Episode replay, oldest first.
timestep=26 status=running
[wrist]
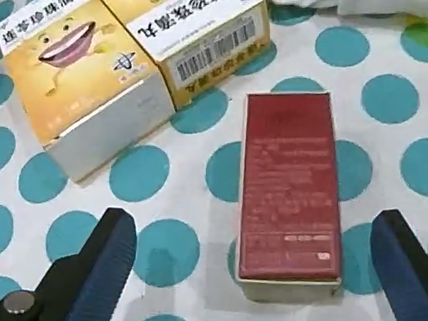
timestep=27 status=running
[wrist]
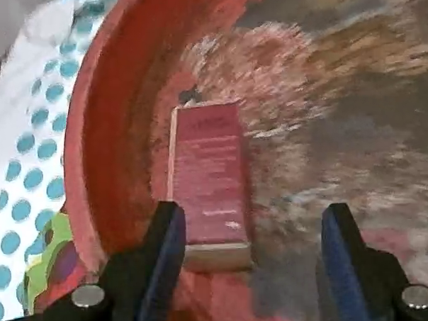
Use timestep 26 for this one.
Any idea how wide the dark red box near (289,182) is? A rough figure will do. Just about 1in.
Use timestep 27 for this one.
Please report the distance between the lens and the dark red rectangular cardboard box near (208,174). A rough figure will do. 6in from the camera.
